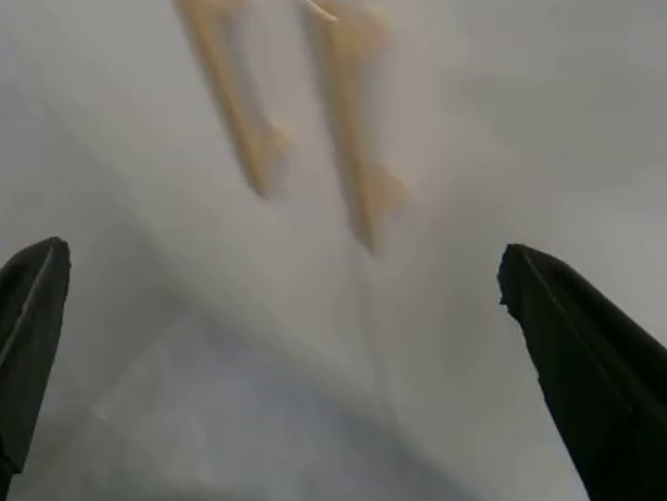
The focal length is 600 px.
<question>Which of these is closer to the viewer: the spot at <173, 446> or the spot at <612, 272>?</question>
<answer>Pretty sure it's the spot at <612, 272>.</answer>
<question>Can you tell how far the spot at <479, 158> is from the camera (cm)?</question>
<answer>The spot at <479, 158> sits about 28.9 centimetres away.</answer>
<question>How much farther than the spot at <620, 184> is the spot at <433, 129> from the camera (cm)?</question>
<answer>It's 4.3 centimetres deeper.</answer>
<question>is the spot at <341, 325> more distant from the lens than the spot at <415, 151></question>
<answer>yes</answer>
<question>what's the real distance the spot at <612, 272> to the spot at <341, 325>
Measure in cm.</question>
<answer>30.6 centimetres or so.</answer>
